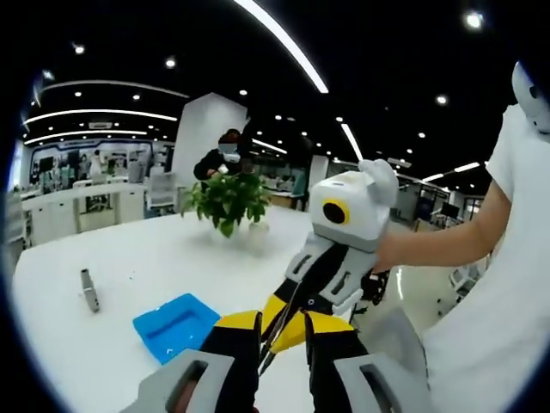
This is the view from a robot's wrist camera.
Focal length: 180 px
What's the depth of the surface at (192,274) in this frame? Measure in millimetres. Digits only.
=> 521
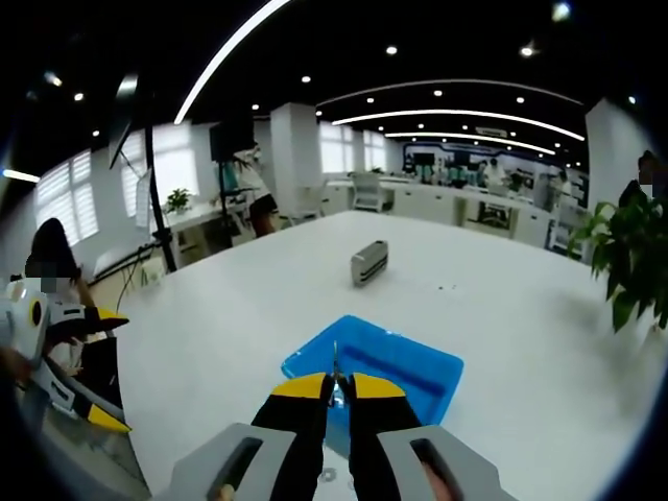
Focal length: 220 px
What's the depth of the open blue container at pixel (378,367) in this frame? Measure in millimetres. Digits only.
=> 263
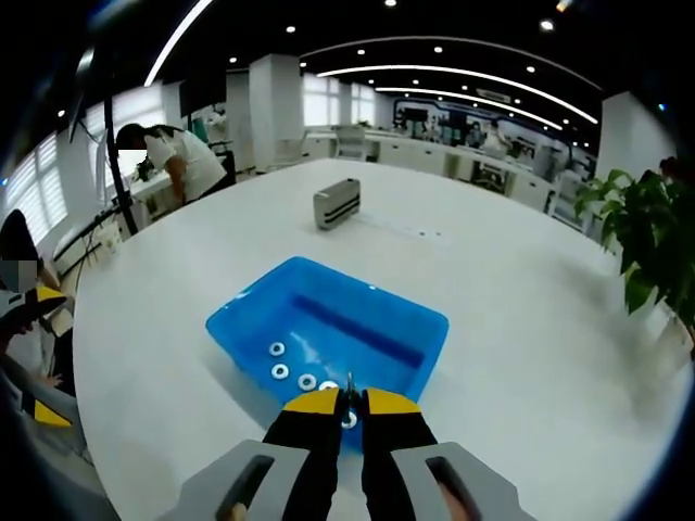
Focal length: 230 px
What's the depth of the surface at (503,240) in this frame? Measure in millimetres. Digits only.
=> 401
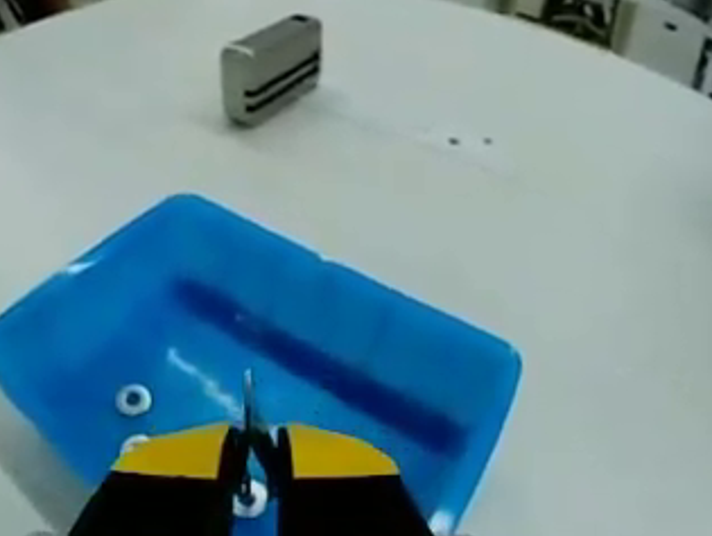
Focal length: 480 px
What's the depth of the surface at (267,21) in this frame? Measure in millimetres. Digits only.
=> 585
